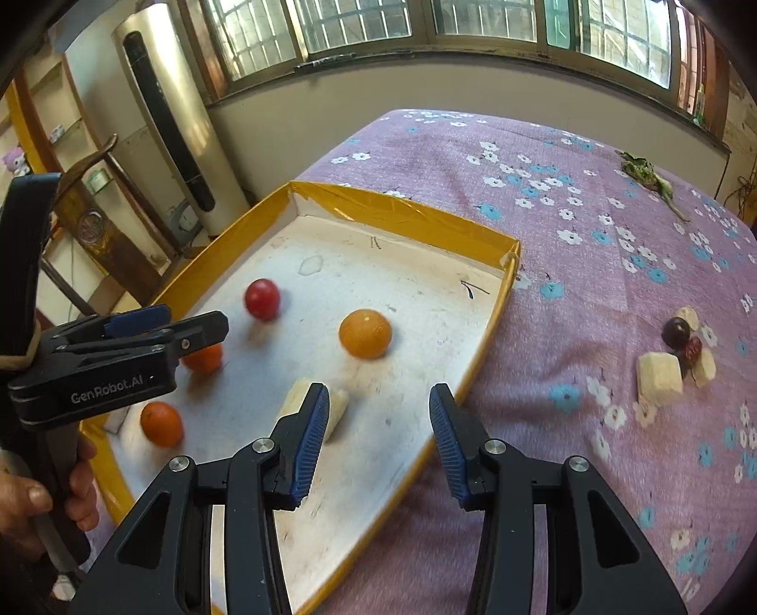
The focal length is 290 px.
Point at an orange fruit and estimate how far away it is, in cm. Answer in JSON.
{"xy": [364, 331], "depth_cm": 17.0}
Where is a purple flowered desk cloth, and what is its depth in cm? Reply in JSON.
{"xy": [611, 263], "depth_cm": 19.9}
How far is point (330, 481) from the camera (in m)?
0.14
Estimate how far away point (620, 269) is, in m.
0.19
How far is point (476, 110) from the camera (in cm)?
89.2
